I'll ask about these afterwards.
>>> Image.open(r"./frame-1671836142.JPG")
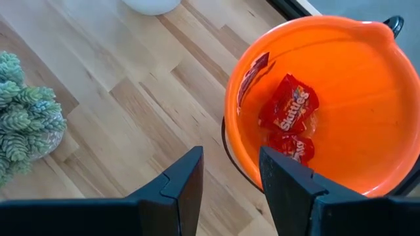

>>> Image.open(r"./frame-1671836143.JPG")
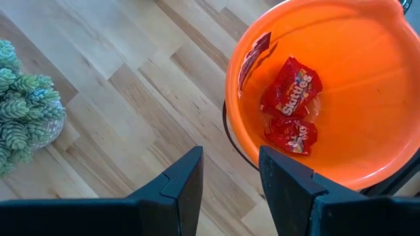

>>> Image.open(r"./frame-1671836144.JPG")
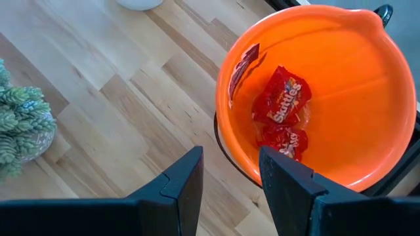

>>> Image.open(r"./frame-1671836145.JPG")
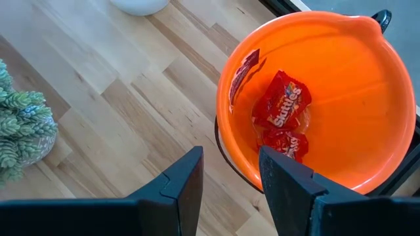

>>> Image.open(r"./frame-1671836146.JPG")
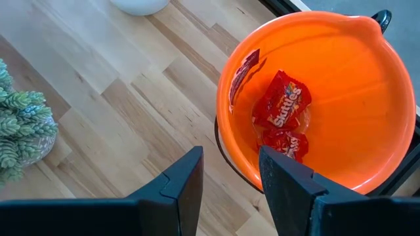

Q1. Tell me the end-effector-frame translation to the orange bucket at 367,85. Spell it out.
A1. Fourteen centimetres right; one centimetre up; eleven centimetres forward.

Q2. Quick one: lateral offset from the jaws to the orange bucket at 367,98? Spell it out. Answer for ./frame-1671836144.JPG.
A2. Fourteen centimetres right.

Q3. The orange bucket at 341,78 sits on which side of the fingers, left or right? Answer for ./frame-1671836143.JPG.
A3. Right.

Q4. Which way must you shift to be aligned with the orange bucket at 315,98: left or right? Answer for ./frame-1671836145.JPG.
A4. Right.

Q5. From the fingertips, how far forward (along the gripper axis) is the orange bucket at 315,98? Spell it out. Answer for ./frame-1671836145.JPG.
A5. Nineteen centimetres.

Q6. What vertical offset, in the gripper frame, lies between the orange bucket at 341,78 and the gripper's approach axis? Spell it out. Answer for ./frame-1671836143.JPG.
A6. One centimetre up.

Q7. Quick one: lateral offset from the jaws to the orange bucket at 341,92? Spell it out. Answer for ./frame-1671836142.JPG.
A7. Fourteen centimetres right.

